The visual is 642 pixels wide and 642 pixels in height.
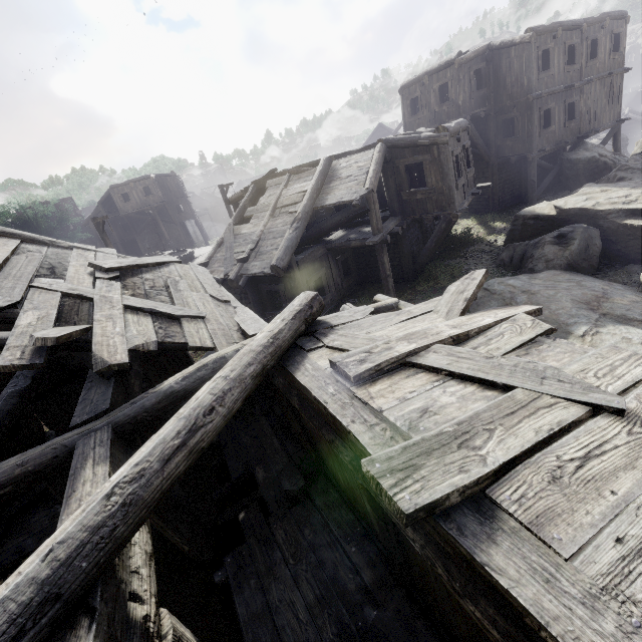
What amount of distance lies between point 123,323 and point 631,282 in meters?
13.5

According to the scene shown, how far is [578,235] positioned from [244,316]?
11296mm

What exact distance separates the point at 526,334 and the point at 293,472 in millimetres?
4689

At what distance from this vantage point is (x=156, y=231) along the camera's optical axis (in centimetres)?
3925

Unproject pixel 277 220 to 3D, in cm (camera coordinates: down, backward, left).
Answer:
(-416, -1325, 180)

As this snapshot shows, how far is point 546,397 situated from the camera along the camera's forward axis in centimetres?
272

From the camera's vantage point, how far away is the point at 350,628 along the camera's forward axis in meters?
3.91

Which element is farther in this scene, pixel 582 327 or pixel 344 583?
pixel 582 327

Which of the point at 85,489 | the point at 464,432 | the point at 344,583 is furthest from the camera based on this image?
the point at 344,583

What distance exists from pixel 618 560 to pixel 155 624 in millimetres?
3104

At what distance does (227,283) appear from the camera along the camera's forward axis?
1377 cm

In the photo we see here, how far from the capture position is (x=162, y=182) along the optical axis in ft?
125

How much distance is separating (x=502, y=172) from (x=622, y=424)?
73.7ft

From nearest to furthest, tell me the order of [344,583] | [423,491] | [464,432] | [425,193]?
[423,491], [464,432], [344,583], [425,193]

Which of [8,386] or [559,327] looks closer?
[8,386]

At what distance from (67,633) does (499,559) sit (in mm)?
2619

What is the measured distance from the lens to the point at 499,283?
10.2 meters

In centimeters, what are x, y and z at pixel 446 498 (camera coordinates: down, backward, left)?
(106, -192, -75)

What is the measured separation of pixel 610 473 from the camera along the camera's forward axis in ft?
6.70

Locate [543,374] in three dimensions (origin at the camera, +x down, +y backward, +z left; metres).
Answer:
(0.50, -2.98, -2.06)

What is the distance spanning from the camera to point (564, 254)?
35.2 ft

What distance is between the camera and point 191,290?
6.79 metres

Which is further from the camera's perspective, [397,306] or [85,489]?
[397,306]
